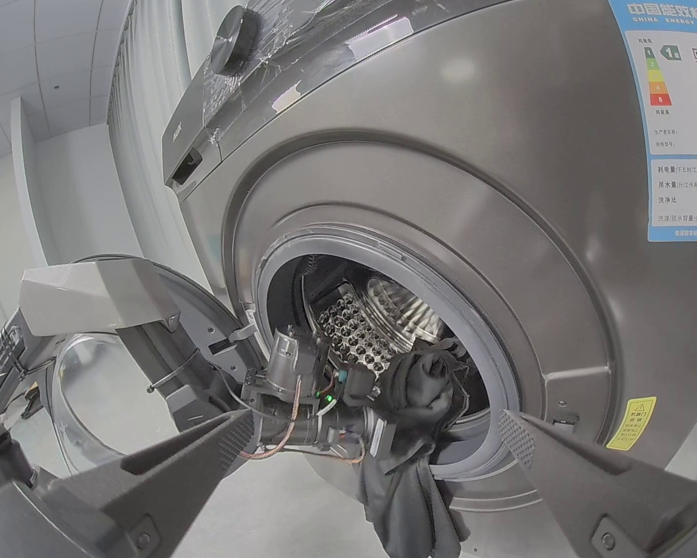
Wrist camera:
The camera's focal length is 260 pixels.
How much distance separates the camera from point [255, 296]? 325 mm
Estimate how far from the lens point [492, 391] is. 160 mm
Depth estimate for point [365, 241], please. 178 mm
Estimate how far from the lens point [234, 130] is. 205 mm
Can you tell how far point [199, 309] is from the camera? 333 mm
Give an estimate of the distance between point [492, 391] and point [491, 206]. 129 mm
What's the distance from my viewpoint to point [491, 206]? 118 mm
From the camera, how far is point [192, 286]? 340 mm
